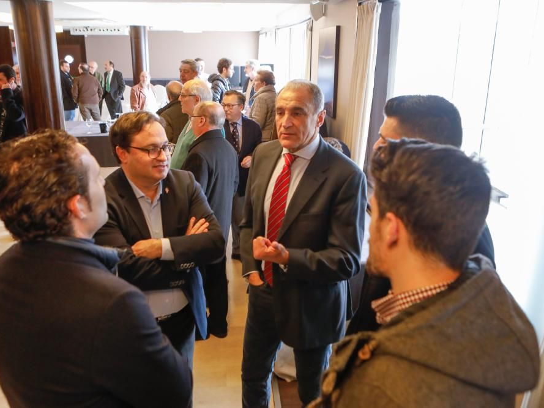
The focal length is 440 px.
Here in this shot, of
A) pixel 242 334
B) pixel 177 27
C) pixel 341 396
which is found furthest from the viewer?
pixel 177 27

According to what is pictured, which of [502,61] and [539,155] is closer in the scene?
[539,155]

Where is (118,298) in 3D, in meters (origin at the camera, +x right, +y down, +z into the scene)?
(-0.32, 0.20, 0.92)

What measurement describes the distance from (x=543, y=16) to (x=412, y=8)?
6.86 feet

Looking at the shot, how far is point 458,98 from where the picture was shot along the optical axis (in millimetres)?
3117

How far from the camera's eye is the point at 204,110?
274 cm

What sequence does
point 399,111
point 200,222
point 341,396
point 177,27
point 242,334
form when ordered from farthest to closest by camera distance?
point 177,27 → point 242,334 → point 200,222 → point 399,111 → point 341,396

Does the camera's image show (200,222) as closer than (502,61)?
Yes

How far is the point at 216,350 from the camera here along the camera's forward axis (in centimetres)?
290

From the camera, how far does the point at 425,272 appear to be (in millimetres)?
854

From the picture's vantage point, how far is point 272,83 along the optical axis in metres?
4.96

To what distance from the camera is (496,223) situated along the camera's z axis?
2.28m

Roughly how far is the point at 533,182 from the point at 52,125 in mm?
5384

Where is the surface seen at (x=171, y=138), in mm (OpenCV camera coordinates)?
(-878, -569, 3832)

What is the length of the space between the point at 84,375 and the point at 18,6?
5.46 meters

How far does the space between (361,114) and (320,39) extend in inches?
101

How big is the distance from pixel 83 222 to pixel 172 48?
1639cm

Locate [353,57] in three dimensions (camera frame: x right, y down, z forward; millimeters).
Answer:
(817, -1477, 4472)

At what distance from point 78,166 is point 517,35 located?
7.77 ft

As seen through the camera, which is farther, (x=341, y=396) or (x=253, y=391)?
(x=253, y=391)

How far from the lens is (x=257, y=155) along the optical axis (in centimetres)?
202

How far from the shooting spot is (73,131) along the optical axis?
6.76 meters

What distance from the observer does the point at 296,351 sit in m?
1.93
